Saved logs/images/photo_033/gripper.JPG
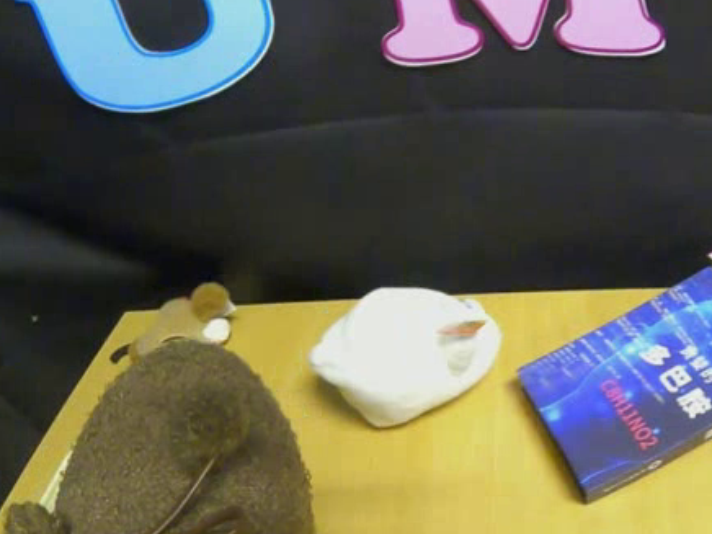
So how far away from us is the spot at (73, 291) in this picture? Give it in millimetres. The distance from the camera to the spot at (73, 291) is 876mm.
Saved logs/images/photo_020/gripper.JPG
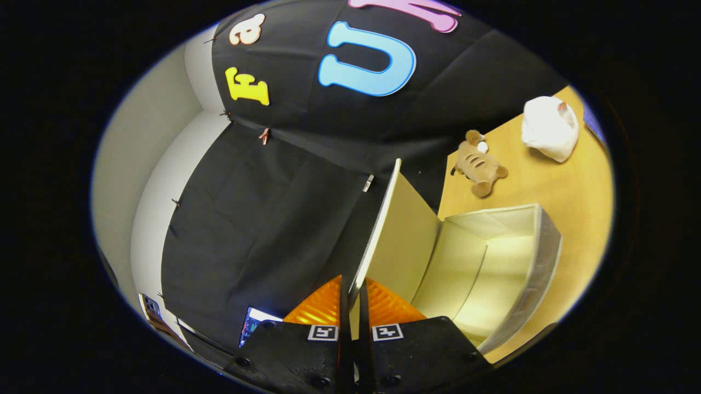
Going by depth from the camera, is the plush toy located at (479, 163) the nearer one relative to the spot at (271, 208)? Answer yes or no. yes
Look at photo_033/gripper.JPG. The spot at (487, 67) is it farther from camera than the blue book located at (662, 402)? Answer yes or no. yes
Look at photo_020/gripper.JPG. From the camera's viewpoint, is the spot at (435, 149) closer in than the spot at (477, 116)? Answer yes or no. no
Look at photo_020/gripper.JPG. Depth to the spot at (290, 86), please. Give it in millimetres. The camera sees the spot at (290, 86) at a depth of 598mm.
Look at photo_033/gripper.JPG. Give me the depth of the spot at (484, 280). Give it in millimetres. Looking through the camera, the spot at (484, 280) is about 776mm away.
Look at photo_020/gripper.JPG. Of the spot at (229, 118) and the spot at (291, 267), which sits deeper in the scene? When the spot at (229, 118) and the spot at (291, 267) are compared by camera distance, the farther is the spot at (229, 118).
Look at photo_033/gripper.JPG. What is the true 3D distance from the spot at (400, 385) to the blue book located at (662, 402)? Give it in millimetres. The Euclidean distance from the spot at (400, 385) to the blue book located at (662, 402) measures 255mm.
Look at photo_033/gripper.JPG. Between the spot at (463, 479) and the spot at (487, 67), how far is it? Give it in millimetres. Measured in 3D, the distance from the spot at (487, 67) to the spot at (463, 479) is 522mm.
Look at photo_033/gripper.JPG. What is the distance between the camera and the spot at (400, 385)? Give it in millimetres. The z-distance from the camera to the spot at (400, 385) is 493mm.
